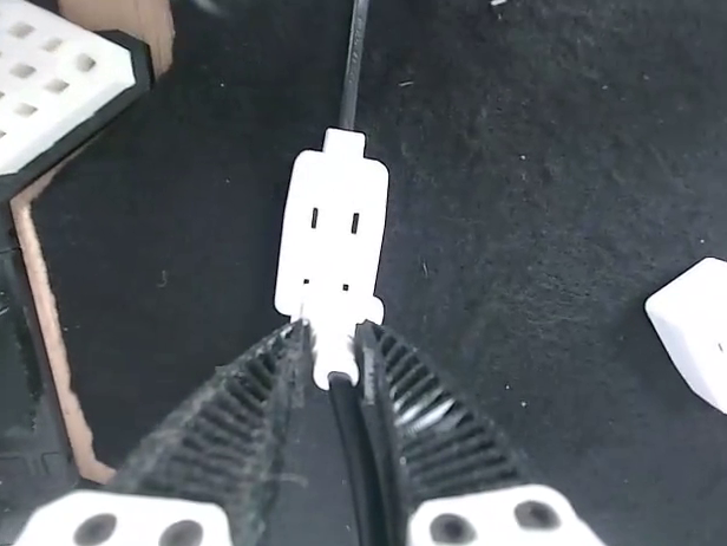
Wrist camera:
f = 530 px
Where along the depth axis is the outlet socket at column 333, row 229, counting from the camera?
15.0cm
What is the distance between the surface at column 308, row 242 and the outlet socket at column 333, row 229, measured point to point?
0.8cm
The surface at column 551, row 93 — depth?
16.9cm
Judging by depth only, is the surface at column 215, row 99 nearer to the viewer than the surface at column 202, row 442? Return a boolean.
false
